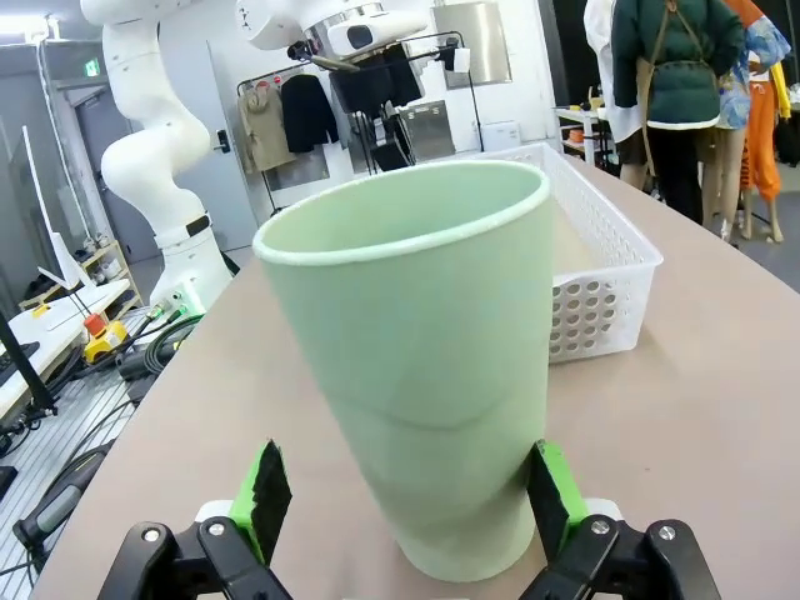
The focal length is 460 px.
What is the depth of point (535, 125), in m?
3.745
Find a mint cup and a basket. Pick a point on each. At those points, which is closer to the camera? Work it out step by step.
Mint cup: at (409, 275), depth ~ 8.2 cm
Basket: at (598, 303), depth ~ 25.7 cm
Depths: 8.2 < 25.7
Answer: mint cup
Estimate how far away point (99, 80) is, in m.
3.131
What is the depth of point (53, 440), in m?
0.578
